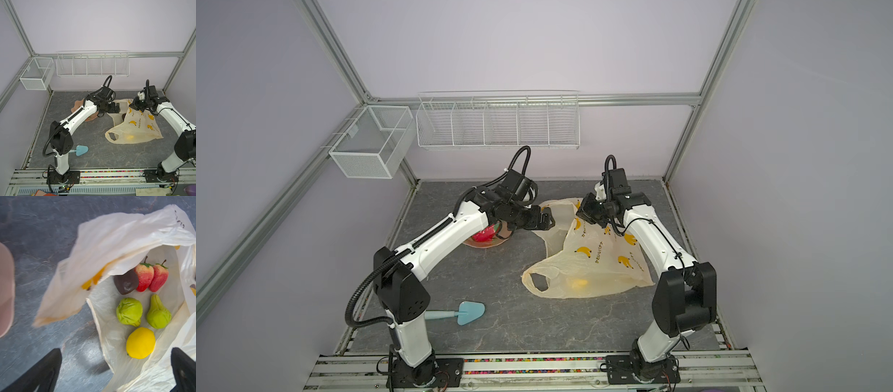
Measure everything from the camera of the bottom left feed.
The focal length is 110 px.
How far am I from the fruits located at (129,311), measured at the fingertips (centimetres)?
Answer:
I'd put it at 16.7 cm.
